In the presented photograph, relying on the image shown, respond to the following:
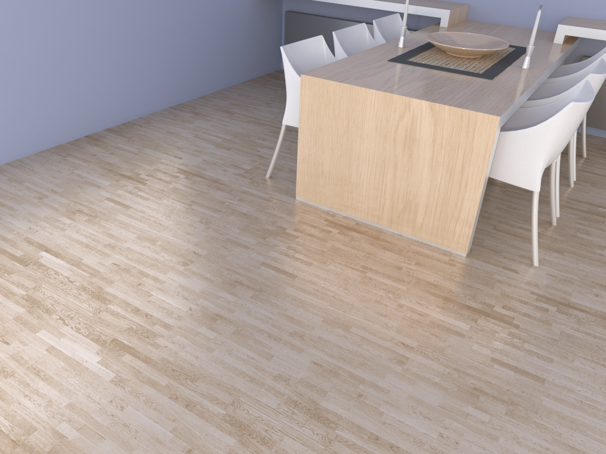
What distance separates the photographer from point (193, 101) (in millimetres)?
4453

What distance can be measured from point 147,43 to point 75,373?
9.27ft

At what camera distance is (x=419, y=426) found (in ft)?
5.62

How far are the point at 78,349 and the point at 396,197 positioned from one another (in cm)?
160

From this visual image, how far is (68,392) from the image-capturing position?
69.6 inches

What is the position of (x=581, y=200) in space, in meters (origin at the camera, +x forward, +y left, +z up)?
(3.18, -1.69, 0.16)

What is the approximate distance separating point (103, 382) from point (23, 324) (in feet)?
1.58

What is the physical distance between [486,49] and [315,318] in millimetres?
1884

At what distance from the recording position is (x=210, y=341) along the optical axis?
79.0 inches

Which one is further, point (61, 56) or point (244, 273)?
point (61, 56)

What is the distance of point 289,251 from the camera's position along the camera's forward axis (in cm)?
256

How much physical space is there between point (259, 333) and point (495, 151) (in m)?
1.37

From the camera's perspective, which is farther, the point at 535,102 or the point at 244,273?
the point at 535,102

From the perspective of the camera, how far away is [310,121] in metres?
2.74

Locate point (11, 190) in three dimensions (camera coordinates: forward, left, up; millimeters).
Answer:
(2975, 1652, 210)

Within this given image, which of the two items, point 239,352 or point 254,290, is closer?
point 239,352

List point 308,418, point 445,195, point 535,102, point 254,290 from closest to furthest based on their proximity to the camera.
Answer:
point 308,418 → point 254,290 → point 445,195 → point 535,102

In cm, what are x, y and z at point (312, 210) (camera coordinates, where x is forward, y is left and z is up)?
(292, -5, 9)

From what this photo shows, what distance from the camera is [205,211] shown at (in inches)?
113

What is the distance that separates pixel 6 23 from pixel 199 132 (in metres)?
1.35

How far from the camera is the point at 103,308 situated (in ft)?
7.04

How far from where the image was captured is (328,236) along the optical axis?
2.69m

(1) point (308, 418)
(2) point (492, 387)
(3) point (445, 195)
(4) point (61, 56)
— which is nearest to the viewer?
(1) point (308, 418)
